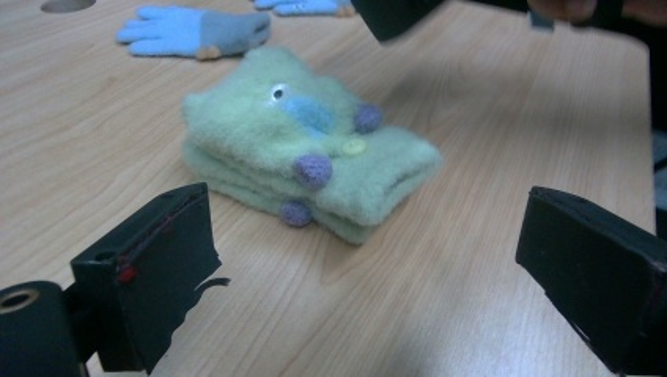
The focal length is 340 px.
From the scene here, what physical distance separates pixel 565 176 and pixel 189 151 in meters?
0.21

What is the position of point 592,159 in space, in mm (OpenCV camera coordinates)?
(160, -18, 210)

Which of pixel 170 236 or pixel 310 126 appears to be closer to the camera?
pixel 170 236

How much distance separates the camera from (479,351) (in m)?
0.13

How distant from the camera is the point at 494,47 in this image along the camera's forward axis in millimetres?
307

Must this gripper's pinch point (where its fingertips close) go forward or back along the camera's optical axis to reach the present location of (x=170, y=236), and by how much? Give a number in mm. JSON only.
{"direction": "back", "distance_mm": 39}

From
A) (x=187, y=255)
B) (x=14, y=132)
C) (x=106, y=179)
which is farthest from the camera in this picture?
(x=14, y=132)

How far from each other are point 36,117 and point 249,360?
219 mm

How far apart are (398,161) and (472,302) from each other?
0.224 feet

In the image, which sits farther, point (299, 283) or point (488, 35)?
point (488, 35)

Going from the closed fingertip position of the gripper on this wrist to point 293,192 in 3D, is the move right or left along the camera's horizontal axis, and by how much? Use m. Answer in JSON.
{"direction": "left", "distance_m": 0.028}

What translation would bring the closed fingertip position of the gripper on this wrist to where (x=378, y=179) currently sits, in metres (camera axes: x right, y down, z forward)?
(0.009, -0.011, 0.028)

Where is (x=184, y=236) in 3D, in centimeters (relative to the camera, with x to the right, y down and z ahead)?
(-3.5, 1.1, 7.9)

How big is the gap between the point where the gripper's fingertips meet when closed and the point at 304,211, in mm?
52

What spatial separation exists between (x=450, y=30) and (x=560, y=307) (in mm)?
316

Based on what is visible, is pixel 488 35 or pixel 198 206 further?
pixel 488 35

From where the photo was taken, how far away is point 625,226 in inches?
2.72

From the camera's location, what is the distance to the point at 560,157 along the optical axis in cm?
21.0

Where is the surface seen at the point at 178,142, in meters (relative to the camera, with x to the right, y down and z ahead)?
(-0.095, -0.029, 0.208)

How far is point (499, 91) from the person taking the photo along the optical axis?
0.26 meters

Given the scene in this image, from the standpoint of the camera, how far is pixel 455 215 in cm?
17.7

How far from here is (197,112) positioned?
0.15 m

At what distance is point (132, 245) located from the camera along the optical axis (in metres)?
0.07

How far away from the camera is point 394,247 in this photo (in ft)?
0.53

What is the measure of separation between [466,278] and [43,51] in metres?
0.36

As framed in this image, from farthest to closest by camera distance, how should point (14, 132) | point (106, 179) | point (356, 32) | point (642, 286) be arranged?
point (356, 32), point (14, 132), point (106, 179), point (642, 286)

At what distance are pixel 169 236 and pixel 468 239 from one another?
0.454 feet
